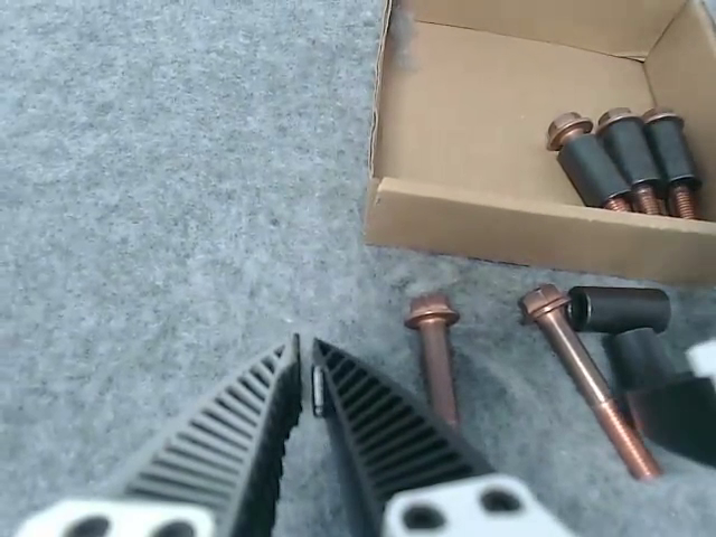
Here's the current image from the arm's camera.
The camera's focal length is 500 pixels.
Estimate the camera's range to the point at (304,463).
~0.166 metres.

Camera-to-point at (75,58) range?
~0.246 metres.

Of the point at (355,180) and the point at (535,449), which one is farther from the camera?
The point at (355,180).

Please verify whether the lens is less than 0.2 metres from the point at (199,454).
Yes.

From where this photo was taken, how far away is the point at (527,269)?
~0.210 metres.

